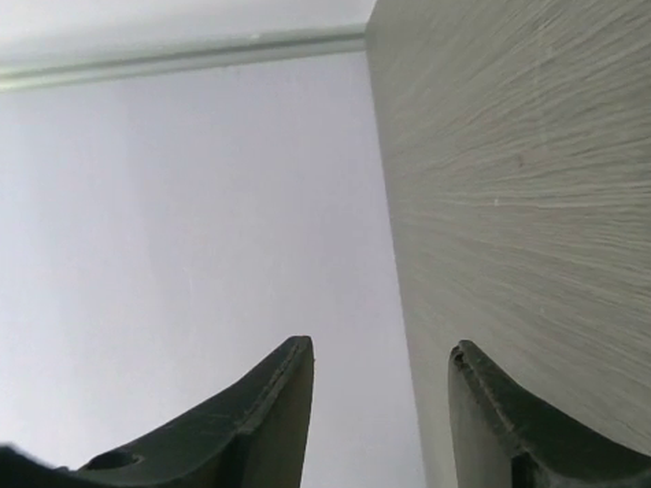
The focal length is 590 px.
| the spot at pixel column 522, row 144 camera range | 28cm. |
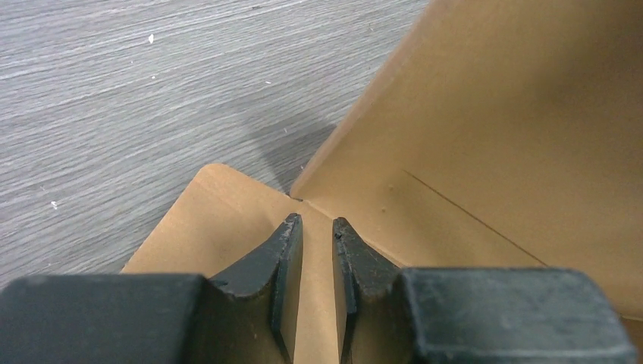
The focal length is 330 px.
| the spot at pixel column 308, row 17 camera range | 25cm. |
